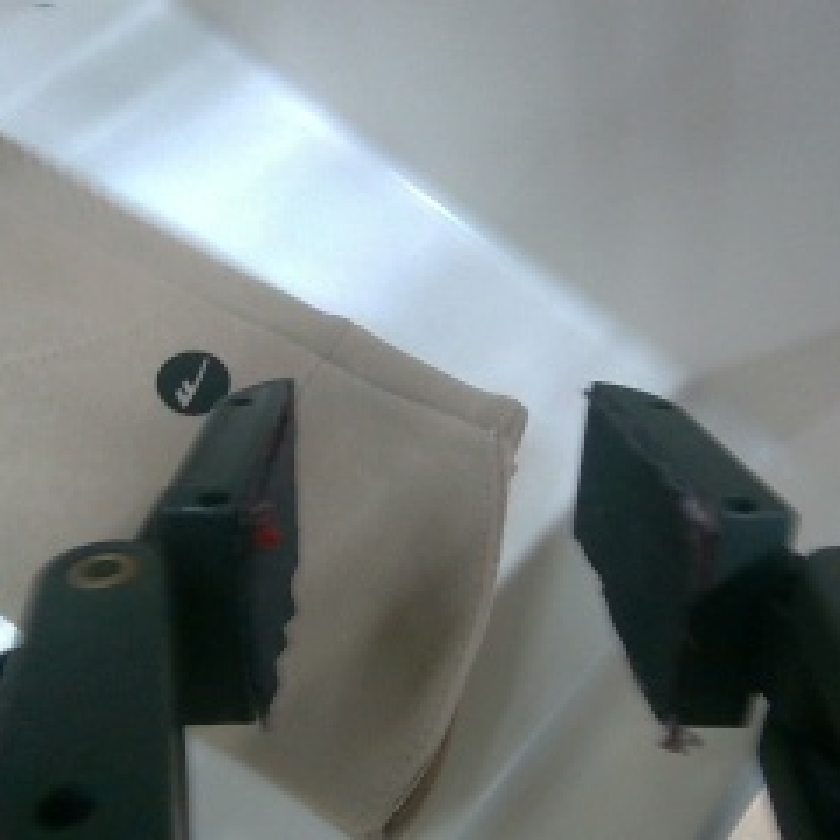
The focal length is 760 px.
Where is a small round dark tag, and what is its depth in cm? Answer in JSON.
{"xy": [190, 379], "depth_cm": 17.4}
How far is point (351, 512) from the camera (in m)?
0.167
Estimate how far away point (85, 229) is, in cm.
18.9
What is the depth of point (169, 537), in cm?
7.6
